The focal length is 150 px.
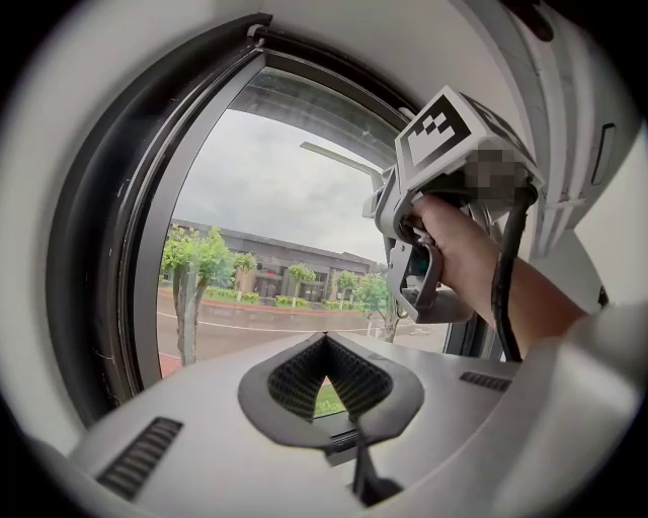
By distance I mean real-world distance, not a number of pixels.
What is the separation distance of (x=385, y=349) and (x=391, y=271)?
72 millimetres

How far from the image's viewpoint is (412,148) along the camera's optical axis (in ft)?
0.269

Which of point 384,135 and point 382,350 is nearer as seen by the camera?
point 382,350

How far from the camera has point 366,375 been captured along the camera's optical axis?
6.5 centimetres

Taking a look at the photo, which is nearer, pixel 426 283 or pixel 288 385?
pixel 288 385

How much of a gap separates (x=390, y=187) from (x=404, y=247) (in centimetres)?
4.9

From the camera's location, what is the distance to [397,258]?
0.123m

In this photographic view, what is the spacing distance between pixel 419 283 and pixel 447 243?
38 mm

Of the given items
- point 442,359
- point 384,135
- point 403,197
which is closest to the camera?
point 442,359

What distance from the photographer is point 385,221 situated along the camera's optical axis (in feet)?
0.367

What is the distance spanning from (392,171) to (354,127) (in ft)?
1.126

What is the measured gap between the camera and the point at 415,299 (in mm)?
103

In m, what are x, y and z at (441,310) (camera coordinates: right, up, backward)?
(0.095, -0.042, -0.101)

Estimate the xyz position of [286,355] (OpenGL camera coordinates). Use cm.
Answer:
(-2.0, -5.2, -7.2)

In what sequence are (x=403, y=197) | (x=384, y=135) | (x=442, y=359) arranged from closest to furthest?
(x=442, y=359)
(x=403, y=197)
(x=384, y=135)

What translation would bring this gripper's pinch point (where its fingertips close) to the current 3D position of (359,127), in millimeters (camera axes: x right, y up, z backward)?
(88, 394, -213)

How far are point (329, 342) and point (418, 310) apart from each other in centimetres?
6.8

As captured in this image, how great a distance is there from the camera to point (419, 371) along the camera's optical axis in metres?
0.051

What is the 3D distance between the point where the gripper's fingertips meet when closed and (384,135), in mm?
501

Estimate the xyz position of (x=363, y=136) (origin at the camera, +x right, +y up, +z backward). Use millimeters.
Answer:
(107, 319, -331)

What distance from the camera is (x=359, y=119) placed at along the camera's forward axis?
0.320m

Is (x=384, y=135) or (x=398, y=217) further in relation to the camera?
(x=384, y=135)

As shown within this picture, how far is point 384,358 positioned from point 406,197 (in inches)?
3.69

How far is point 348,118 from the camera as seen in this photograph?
309mm

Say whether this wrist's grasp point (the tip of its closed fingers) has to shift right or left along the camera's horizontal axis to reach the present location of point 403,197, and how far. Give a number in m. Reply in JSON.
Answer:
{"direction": "right", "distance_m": 0.043}

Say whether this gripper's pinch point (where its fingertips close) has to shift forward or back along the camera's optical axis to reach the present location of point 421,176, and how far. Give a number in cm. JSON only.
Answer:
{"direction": "back", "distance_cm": 3.7}

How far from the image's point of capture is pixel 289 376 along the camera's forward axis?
0.216ft
